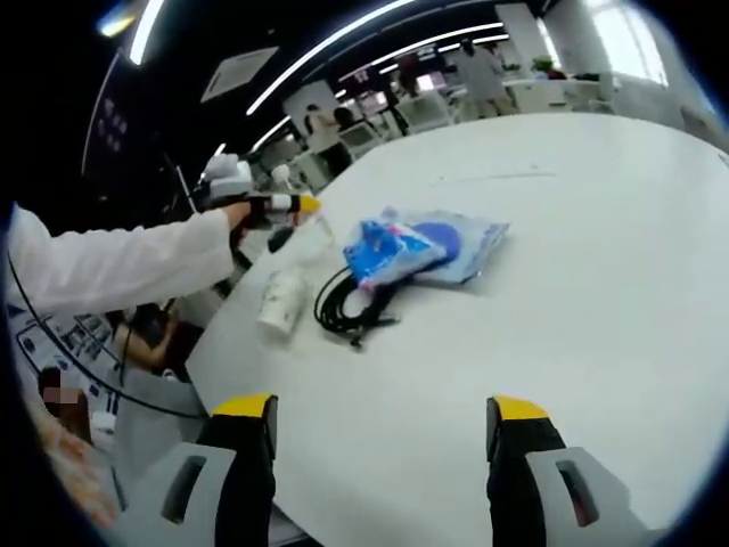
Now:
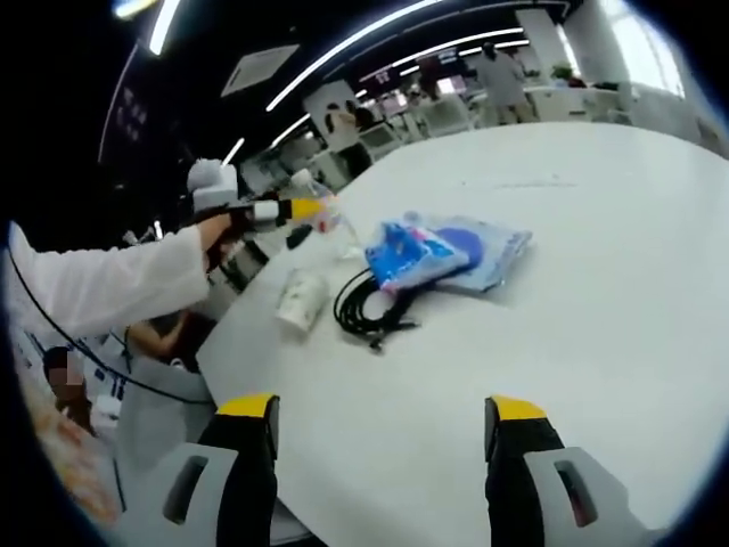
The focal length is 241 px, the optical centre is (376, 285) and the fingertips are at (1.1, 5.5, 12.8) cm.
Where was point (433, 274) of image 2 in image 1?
[411, 268]
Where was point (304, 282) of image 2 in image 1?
[283, 284]
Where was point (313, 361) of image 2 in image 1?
[297, 362]
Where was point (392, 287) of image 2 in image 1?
[370, 284]
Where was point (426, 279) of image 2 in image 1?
[403, 275]
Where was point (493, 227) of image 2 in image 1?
[470, 219]
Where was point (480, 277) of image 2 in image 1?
[457, 269]
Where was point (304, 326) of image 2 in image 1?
[285, 328]
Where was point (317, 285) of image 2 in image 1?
[296, 286]
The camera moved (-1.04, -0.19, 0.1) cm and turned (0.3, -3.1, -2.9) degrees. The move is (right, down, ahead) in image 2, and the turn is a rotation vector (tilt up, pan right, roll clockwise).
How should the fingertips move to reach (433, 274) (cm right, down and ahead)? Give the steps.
Same point in image 1: (411, 268)
Lens distortion: small
With the camera's turn undone = (411, 268) rotated by (-0.3, 3.1, 2.9) degrees = (425, 271)
Parallax in x = 425 - 433 = -8 px, too small to triangulate
Estimated depth ≈ 25.5 cm
Right of the camera ≈ 6.2 cm
Down from the camera ≈ -1.2 cm
From the fingertips = (right, down, depth) - fingertips = (6.2, -1.2, 25.5) - (1.1, 5.5, 12.8) = (5.1, -6.7, 12.7) cm
If I closed now, would that point be between the fingertips? no
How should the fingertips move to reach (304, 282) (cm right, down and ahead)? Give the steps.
Same point in image 1: (283, 284)
Lens distortion: small
With the camera's turn undone = (283, 284) rotated by (-0.3, 3.1, 2.9) degrees = (298, 281)
Parallax in x = 298 - 304 = -6 px, too small to triangulate
Estimated depth ≈ 33.0 cm
Right of the camera ≈ -10.2 cm
Down from the camera ≈ -0.4 cm
From the fingertips = (right, down, depth) - fingertips = (-10.2, -0.4, 33.0) - (1.1, 5.5, 12.8) = (-11.3, -5.9, 20.2) cm
If I closed now, would that point be between the fingertips? no
